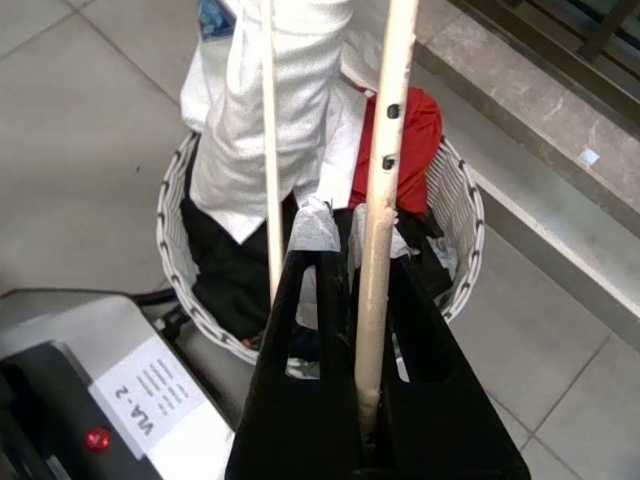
The depth gap between the laundry basket at 467,187 and the farther point 581,419 is 9.5 in.
The depth gap between the red cloth at 419,132 and the farther point 150,53 is 18.5 in.
The depth gap between the black garment at 223,268 and the farther point 517,171 is 9.0 in.
The camera sees point 635,10 at a depth of 25.2 in.
The real-world distance between the red cloth at 419,132 and point 43,54 is approximately 33.4 in.
The camera depth at point 43,54 is 41.1 in.
The nearer to the camera, of point 153,429 and point 487,309, is point 153,429.
